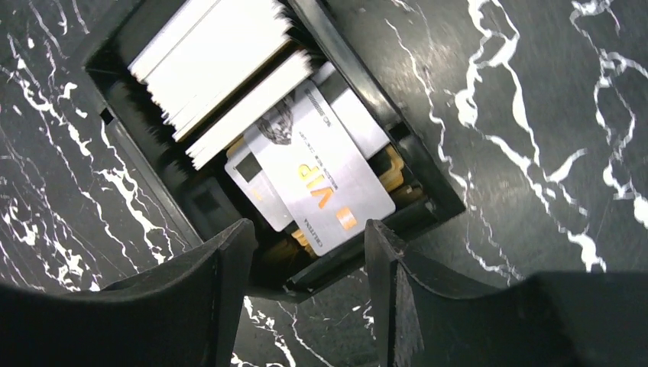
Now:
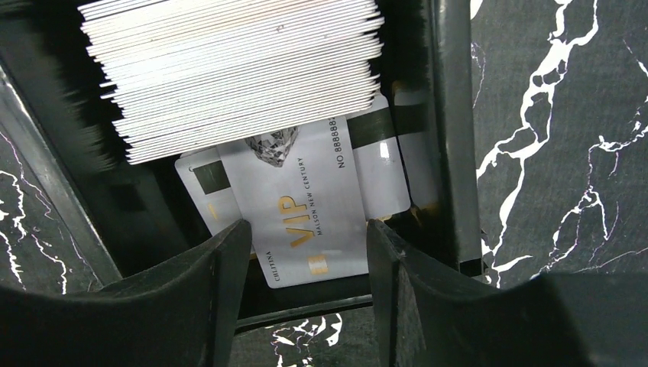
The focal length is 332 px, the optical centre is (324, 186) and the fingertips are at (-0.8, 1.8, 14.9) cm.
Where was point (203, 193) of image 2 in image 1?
[246, 182]
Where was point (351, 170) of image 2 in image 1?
[337, 123]
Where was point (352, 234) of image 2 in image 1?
[361, 179]
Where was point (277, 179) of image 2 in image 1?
[291, 153]
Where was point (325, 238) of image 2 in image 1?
[342, 191]
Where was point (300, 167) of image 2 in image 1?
[303, 138]
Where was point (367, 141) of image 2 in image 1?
[335, 96]
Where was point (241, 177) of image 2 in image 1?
[267, 160]
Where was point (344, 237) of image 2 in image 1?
[356, 184]
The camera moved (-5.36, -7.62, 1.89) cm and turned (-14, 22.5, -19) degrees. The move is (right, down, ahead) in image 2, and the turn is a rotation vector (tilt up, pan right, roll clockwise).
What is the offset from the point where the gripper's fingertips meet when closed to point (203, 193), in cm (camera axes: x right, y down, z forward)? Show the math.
Same point in image 1: (246, 182)
Lens distortion: small
With the camera's turn undone = (246, 182) rotated by (14, -22.5, 19) degrees = (102, 33)
Parallax in y = 33 - 193 = -160 px
Pixels from centre = 33 - 186 = -153 px
Depth = (focal length * move down - pixels from centre * move ahead) / parallax = (332 * (-7.62) - (-153) * 1.89) / (-160) = (-2529.84 - (-289.17)) / (-160) = -2240.67 / (-160) = 14.0 cm
Right of the camera = (x - centre x) * depth / focal length = (203 - 324) * 14.0 / 332 = -5.1 cm
Down from the camera = (y - centre y) * depth / focal length = (193 - 186) * 14.0 / 332 = 0.3 cm
Offset = (right, down, depth) - fingertips = (-5.1, 0.3, 14.0) - (-0.8, 1.8, 14.9) = (-4.3, -1.5, -0.9) cm
Between the fingers? maybe
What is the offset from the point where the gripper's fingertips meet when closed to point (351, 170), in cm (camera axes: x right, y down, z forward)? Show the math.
Same point in image 1: (337, 123)
Lens distortion: small
With the camera's turn undone = (337, 123) rotated by (14, -22.5, 19) degrees = (237, 13)
Parallax in y = 13 - 170 = -157 px
Pixels from centre = 13 - 186 = -173 px
Depth = (focal length * move down - pixels from centre * move ahead) / parallax = (332 * (-7.62) - (-173) * 1.89) / (-157) = (-2529.84 - (-326.97)) / (-157) = -2202.87 / (-157) = 14.0 cm
Right of the camera = (x - centre x) * depth / focal length = (351 - 324) * 14.0 / 332 = 1.1 cm
Down from the camera = (y - centre y) * depth / focal length = (170 - 186) * 14.0 / 332 = -0.7 cm
Offset = (right, down, depth) - fingertips = (1.1, -0.7, 14.0) - (-0.8, 1.8, 14.9) = (1.9, -2.5, -0.9) cm
Between the fingers? no
